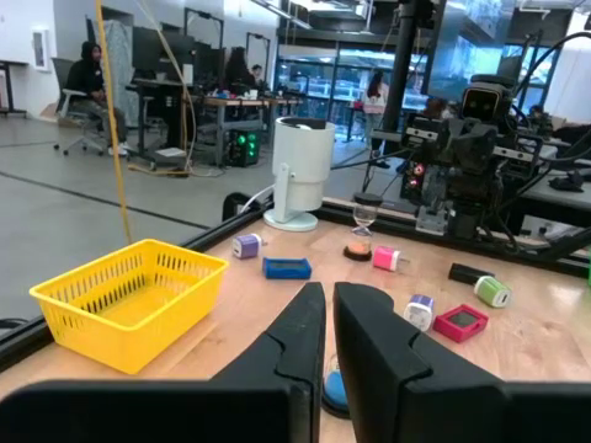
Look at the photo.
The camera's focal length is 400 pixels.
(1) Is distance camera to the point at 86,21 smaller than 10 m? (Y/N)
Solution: Y
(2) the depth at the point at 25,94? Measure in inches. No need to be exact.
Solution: about 217 in
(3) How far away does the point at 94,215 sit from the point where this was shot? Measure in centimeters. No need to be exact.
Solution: about 284 cm
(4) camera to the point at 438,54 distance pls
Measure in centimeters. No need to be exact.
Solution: about 103 cm
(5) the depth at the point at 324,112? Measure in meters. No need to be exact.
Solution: about 4.79 m
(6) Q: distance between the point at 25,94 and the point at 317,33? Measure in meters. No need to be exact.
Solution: about 4.16 m
